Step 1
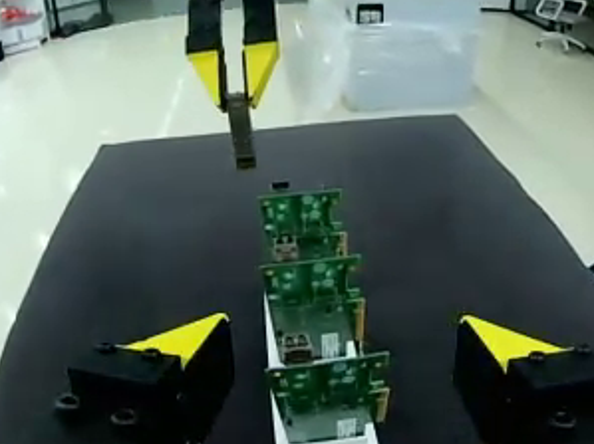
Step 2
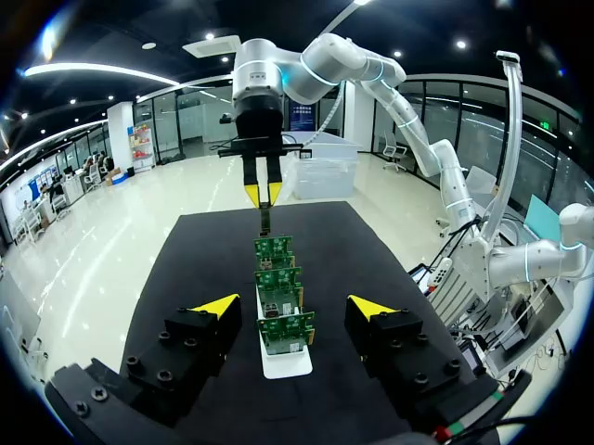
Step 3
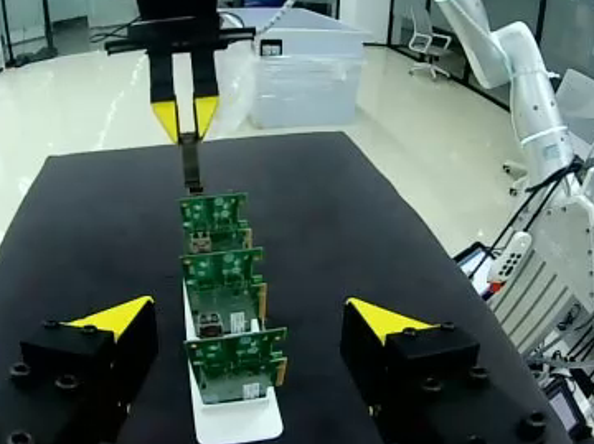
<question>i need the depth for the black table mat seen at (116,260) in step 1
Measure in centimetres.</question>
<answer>roughly 49.3 centimeters</answer>
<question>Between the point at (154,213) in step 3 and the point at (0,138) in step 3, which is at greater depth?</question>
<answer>the point at (0,138) in step 3</answer>
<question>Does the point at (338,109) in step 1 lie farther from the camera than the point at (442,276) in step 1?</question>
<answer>yes</answer>
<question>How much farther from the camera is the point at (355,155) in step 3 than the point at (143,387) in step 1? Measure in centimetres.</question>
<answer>64.4 centimeters</answer>
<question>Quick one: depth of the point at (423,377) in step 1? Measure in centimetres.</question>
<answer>roughly 35.1 centimeters</answer>
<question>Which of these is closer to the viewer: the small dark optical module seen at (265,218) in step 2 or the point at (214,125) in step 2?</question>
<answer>the small dark optical module seen at (265,218) in step 2</answer>
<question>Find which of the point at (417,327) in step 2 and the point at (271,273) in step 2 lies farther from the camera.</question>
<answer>the point at (271,273) in step 2</answer>
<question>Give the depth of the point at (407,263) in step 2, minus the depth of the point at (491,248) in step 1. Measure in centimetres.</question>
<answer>112.3 centimeters</answer>
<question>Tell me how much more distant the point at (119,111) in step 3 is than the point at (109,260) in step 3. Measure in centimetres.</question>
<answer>roughly 218.8 centimeters</answer>
